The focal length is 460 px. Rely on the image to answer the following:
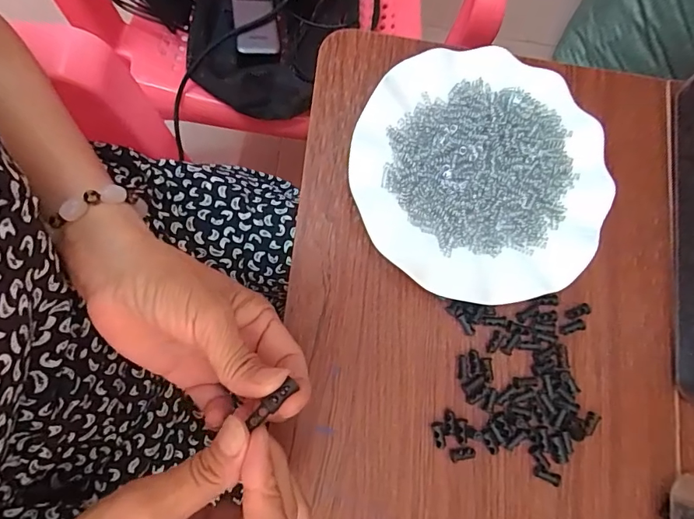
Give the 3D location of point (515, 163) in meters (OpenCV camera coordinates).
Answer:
(0.125, -0.071, 0.339)

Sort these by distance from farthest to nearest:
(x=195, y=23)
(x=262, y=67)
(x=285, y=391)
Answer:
(x=195, y=23) > (x=262, y=67) > (x=285, y=391)

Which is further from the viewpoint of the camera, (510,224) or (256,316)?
(510,224)

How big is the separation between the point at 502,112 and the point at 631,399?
0.766 ft

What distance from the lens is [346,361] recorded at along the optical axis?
32.0 cm

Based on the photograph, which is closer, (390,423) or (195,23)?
(390,423)

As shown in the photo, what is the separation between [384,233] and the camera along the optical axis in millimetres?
318

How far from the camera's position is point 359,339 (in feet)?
1.06

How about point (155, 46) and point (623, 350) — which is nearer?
point (623, 350)

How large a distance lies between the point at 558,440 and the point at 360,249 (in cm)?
19.1

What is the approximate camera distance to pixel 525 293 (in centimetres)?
31.7

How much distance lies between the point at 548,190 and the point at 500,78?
92mm

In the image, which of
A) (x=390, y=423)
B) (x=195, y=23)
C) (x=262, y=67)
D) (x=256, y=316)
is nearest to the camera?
(x=256, y=316)

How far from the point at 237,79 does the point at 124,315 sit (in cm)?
39.6

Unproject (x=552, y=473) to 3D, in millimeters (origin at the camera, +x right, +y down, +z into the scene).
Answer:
(141, 147, 313)

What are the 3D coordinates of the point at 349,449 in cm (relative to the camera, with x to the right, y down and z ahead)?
(0.2, 12.8, 30.9)

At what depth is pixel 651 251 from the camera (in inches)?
14.24

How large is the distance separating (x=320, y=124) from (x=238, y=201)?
0.12 meters

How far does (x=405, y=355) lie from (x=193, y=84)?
0.44 m

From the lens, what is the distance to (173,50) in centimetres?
57.9

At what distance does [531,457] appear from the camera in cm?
31.6

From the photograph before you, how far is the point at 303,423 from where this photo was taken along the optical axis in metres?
0.31

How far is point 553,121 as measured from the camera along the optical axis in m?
0.34
